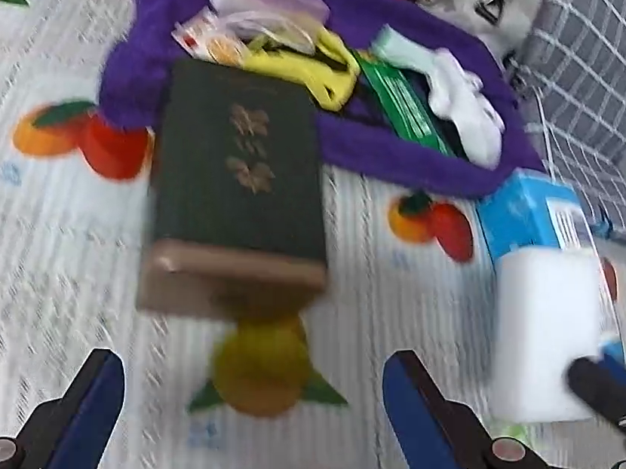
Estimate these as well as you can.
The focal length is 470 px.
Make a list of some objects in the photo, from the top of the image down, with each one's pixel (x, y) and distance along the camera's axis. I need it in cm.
- yellow cloth: [331, 86]; 31.0 cm
- green packet: [401, 104]; 35.9 cm
- blue carton: [531, 208]; 29.0 cm
- dark green box: [235, 230]; 19.0 cm

